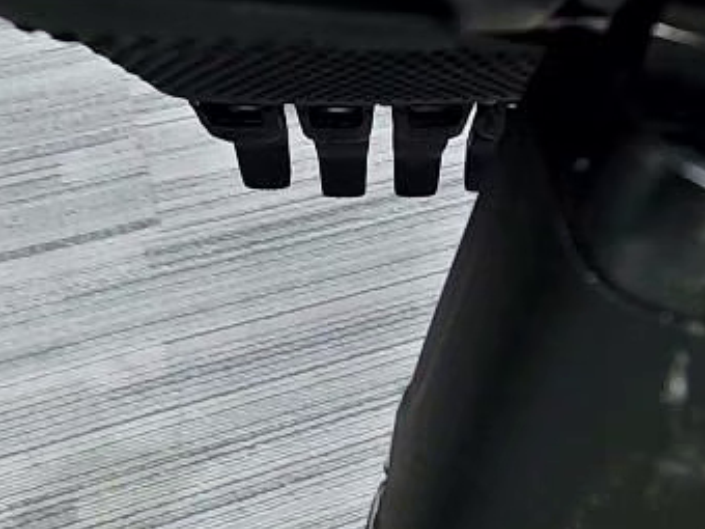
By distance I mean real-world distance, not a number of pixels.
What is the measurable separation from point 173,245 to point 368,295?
212mm

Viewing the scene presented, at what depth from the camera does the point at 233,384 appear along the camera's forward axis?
0.631m

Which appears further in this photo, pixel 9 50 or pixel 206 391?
pixel 9 50

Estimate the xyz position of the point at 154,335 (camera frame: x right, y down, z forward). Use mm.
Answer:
(-197, 70, 647)

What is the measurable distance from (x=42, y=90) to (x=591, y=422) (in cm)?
80.2

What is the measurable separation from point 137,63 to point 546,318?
0.059 meters

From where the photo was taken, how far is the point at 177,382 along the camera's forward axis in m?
0.632

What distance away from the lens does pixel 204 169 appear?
70.8 cm

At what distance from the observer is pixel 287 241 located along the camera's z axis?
2.238 feet

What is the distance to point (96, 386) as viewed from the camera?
2.065 feet

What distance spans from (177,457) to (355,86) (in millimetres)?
591

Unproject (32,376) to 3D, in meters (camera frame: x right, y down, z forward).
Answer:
(-0.307, 0.108, 0.631)

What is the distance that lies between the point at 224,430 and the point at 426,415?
58.6cm

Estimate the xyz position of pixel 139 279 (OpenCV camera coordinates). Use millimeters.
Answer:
(-217, 15, 665)

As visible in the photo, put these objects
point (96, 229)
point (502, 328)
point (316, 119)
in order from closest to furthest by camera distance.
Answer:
point (502, 328) < point (316, 119) < point (96, 229)

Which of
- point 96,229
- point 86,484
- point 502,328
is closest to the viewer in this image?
point 502,328

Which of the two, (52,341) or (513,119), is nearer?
(513,119)

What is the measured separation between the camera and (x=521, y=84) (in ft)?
0.228

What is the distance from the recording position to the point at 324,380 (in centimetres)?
63.3

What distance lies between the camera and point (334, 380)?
633mm

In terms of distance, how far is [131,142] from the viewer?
71.7 centimetres

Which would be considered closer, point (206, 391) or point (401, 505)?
point (401, 505)

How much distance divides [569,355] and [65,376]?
2.165 feet
